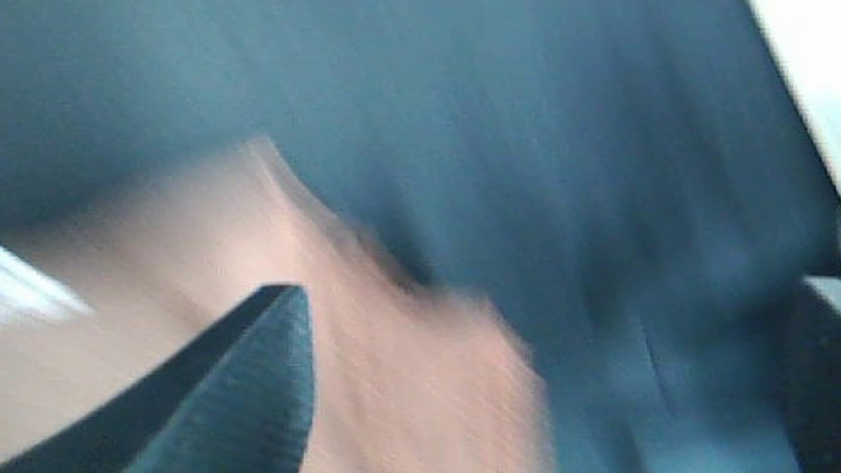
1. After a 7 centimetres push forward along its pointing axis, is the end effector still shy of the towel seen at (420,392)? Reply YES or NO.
YES
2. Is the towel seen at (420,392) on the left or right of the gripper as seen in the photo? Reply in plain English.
The side of the gripper that the towel seen at (420,392) is on is the left.
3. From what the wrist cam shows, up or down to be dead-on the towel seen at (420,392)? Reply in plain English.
In the camera picture, the jaws need to travel toward the towel seen at (420,392) by going down.
